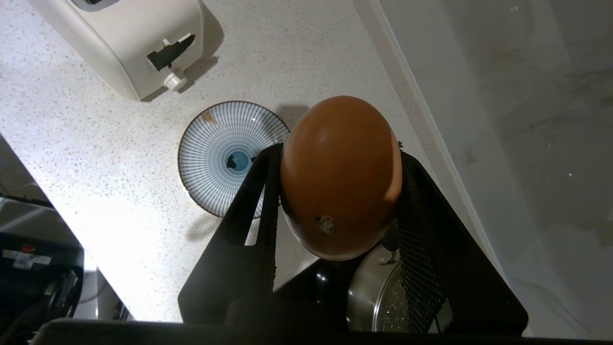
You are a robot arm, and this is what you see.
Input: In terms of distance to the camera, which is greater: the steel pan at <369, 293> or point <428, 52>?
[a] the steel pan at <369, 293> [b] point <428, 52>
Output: [b] point <428, 52>
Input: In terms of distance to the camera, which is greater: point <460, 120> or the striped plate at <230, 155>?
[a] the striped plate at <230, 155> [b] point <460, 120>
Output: [b] point <460, 120>
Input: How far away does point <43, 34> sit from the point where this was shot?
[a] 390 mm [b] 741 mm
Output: [a] 390 mm
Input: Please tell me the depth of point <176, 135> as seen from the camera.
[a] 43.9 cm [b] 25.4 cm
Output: [a] 43.9 cm
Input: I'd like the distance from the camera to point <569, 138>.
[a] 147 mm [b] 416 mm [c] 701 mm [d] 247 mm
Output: [b] 416 mm
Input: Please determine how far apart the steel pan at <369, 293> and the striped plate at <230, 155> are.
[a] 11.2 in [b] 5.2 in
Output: [a] 11.2 in
